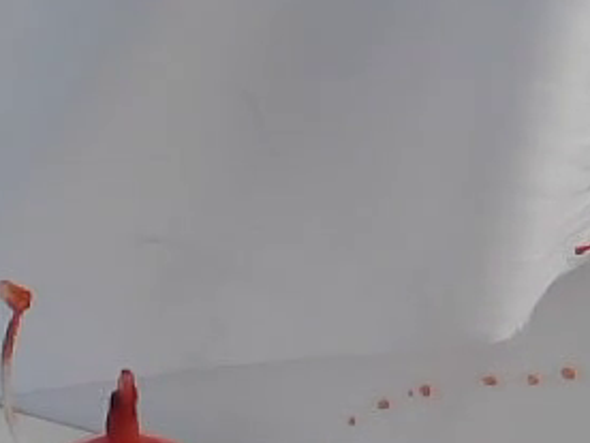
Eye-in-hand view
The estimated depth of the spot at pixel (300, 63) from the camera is 573 millimeters.
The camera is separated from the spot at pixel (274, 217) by 616 millimeters.
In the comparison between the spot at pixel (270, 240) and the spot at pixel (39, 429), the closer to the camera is the spot at pixel (270, 240).
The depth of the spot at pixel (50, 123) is 650 millimeters.
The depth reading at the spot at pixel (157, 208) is 644 millimeters.
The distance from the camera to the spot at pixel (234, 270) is 640 millimeters.
